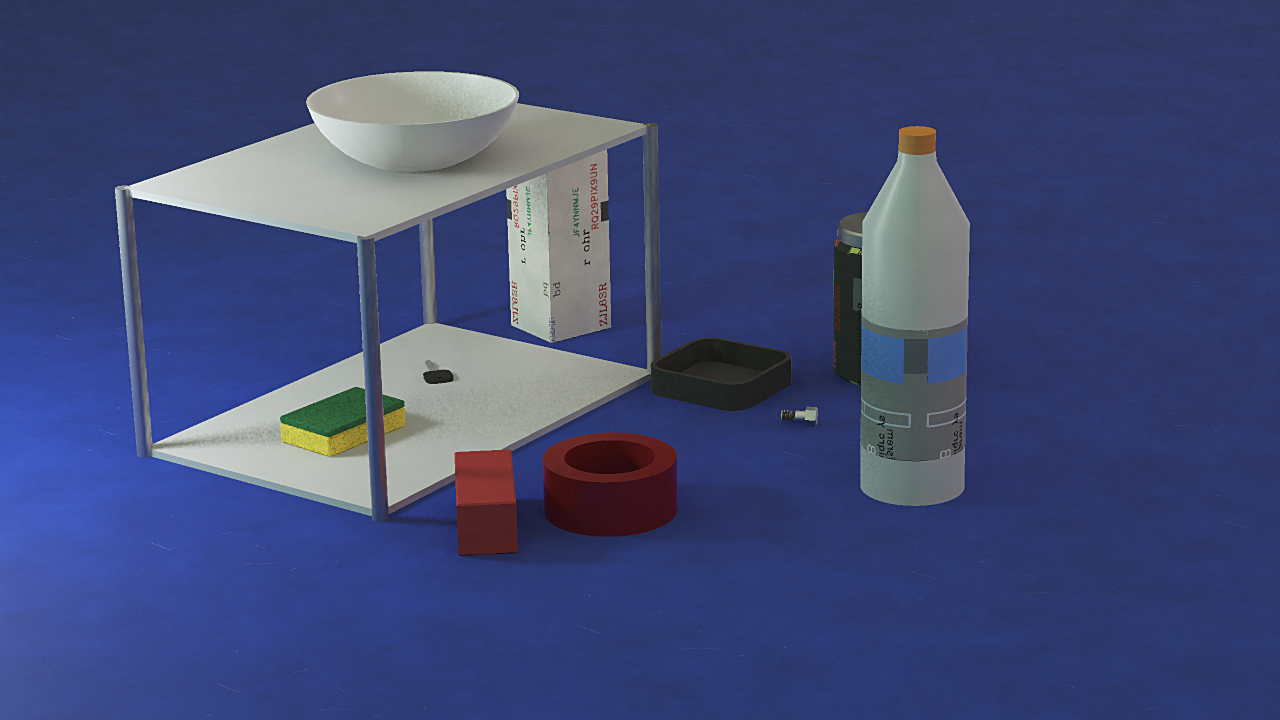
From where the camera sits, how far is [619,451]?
95.17 inches

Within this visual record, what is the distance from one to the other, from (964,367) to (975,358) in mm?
356

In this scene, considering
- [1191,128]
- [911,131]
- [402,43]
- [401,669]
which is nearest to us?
[401,669]

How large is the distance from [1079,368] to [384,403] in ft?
2.16

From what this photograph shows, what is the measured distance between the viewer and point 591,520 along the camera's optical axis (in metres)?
2.34

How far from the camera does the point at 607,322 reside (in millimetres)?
2829

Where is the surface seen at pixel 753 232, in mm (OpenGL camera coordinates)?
(124, 139, -3125)

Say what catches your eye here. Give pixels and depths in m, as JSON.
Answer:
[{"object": "bolt", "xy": [802, 416], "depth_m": 2.567}, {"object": "bowl", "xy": [413, 107], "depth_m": 2.582}]

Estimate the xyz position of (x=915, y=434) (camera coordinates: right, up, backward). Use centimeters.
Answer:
(22.8, -6.2, -237.1)

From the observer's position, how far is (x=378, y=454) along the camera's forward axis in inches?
92.97

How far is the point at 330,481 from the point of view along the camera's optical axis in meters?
2.45

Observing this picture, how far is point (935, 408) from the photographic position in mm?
2365

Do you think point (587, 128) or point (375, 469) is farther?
point (587, 128)

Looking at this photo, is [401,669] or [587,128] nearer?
[401,669]

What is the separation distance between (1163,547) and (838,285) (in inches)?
18.67

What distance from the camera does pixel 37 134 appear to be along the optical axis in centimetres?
356.8

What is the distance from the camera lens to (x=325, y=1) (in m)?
4.25

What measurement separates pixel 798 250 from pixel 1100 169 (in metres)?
0.47
